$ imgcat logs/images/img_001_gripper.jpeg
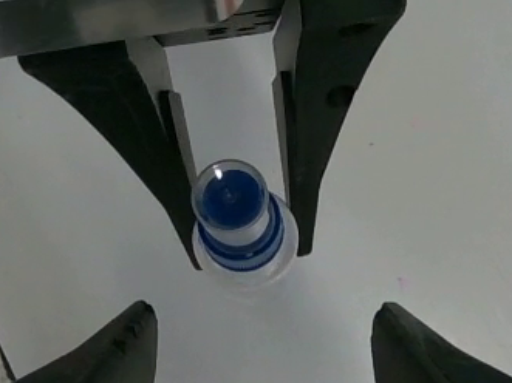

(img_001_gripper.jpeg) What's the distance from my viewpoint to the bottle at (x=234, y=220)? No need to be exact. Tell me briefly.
Somewhere near 136 mm.
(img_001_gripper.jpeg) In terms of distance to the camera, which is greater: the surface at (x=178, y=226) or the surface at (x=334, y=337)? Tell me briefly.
the surface at (x=334, y=337)
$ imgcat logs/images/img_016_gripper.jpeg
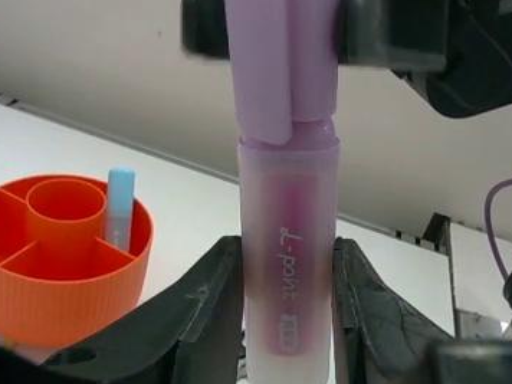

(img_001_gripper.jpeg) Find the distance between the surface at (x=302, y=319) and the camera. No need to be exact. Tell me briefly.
It's about 400 mm away.
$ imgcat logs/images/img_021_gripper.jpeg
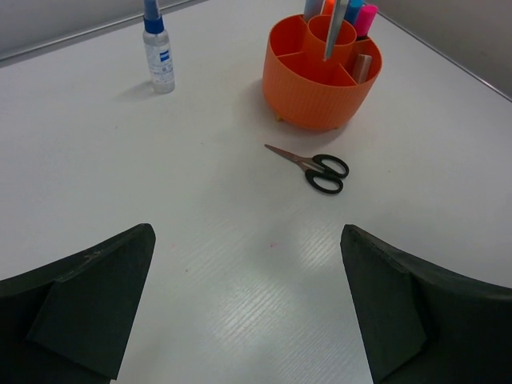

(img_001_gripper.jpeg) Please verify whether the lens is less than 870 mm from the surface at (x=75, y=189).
yes
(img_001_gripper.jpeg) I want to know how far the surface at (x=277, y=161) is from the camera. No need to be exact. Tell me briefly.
Close to 430 mm.
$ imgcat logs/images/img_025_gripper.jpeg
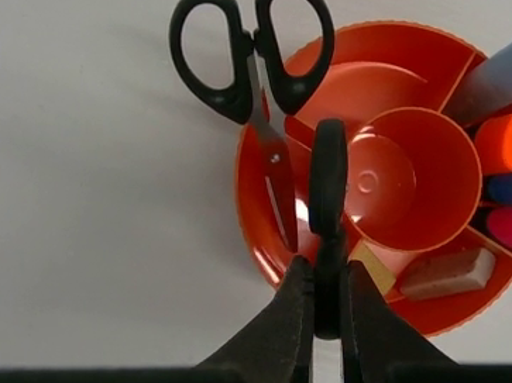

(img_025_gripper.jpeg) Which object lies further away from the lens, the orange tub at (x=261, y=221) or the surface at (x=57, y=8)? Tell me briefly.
I'd go with the surface at (x=57, y=8).
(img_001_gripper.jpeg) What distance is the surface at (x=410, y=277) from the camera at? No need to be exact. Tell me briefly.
396 mm, roughly.
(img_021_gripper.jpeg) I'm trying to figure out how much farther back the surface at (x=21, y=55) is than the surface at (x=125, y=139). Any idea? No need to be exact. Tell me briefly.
That's about 72 mm.
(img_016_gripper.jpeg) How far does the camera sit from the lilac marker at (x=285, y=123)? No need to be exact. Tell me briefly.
About 119 mm from the camera.
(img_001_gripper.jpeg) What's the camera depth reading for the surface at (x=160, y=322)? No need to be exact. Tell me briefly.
414 mm from the camera.
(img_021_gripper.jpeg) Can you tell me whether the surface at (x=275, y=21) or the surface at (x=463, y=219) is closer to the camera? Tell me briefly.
The surface at (x=463, y=219) is the nearer one.
